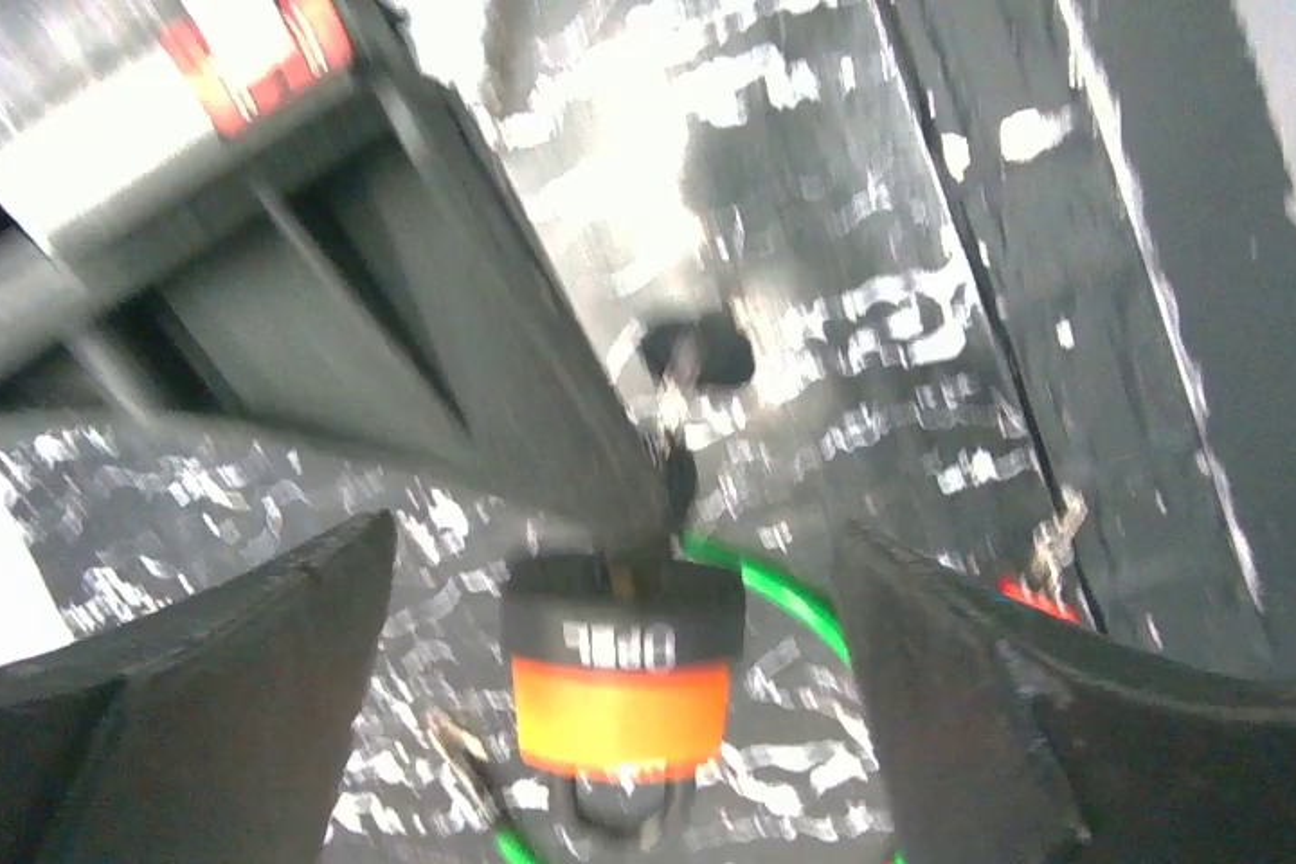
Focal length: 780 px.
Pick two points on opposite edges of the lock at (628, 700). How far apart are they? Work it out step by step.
Real size ≈ 4.2 cm
Endpoints: (514, 695), (728, 706)
Size in the image = √((728 - 514)² + (706 - 695)²) = 214 px
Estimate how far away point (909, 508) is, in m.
0.392
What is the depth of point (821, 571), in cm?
41.3
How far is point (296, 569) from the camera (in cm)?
11.0
